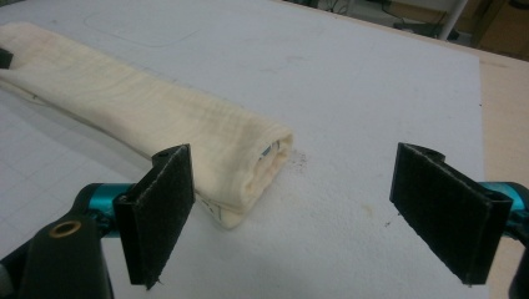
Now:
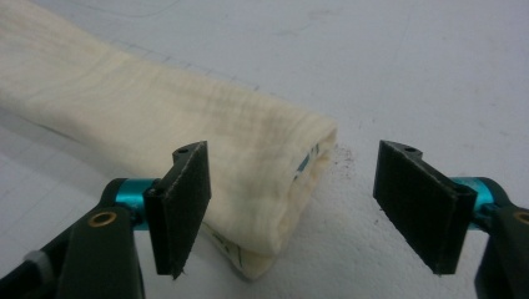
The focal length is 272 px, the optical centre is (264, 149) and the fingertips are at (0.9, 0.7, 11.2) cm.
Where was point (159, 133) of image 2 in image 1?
[168, 129]
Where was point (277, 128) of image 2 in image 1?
[252, 131]
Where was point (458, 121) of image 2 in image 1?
[383, 141]
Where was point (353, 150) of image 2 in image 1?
[307, 154]
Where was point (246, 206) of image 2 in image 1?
[226, 178]
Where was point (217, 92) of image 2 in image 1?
[213, 106]
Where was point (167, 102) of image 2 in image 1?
[176, 109]
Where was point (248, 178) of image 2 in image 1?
[229, 162]
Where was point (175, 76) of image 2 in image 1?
[183, 92]
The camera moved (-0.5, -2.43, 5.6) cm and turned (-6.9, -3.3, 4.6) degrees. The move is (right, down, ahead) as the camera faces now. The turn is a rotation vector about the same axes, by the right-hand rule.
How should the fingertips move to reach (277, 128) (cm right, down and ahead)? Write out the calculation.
Same point in image 1: (252, 131)
Lens distortion: small
Corrected for the turn = (252, 131) rotated by (6.9, 3.3, -4.6) degrees = (265, 98)
Disparity in y = 98 − 128 = -30 px
Pixels from centre = 98 − 149 = -51 px
Depth = (focal length × move down − pixels from centre × move ahead) ÷ disparity = (272 × (-2.43) − (-51) × 5.6) ÷ (-30) = (-660.96 − (-285.6)) ÷ (-30) = -375.36 ÷ (-30) = 12.5 cm
Right of the camera = (x − centre x) × depth ÷ focal length = (277 − 264) × 12.5 ÷ 272 = 0.6 cm
Down from the camera = (y − centre y) × depth ÷ focal length = (128 − 149) × 12.5 ÷ 272 = -1.0 cm
From the fingertips = (right, down, depth) − fingertips = (0.6, -1.0, 12.5) − (0.9, 0.7, 11.2) = (-0.3, -1.7, 1.3) cm
Between the fingers? no
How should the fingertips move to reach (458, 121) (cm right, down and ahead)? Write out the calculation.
Same point in image 1: (383, 141)
Lens distortion: small
Corrected for the turn = (383, 141) rotated by (6.9, 3.3, -4.6) degrees = (401, 97)
Disparity in x = 401 − 458 = -57 px
Pixels from centre = 401 − 264 = 137 px
Depth = (focal length × move right − pixels from centre × move ahead) ÷ disparity = (272 × (-0.5) − 137 × 5.6) ÷ (-57) = (-136 − 767.2) ÷ (-57) = -903.2 ÷ (-57) = 15.8 cm
Right of the camera = (x − centre x) × depth ÷ focal length = (458 − 264) × 15.8 ÷ 272 = 11.3 cm
Down from the camera = (y − centre y) × depth ÷ focal length = (121 − 149) × 15.8 ÷ 272 = -1.6 cm
From the fingertips = (right, down, depth) − fingertips = (11.3, -1.6, 15.8) − (0.9, 0.7, 11.2) = (10.4, -2.3, 4.6) cm
Between the fingers? no
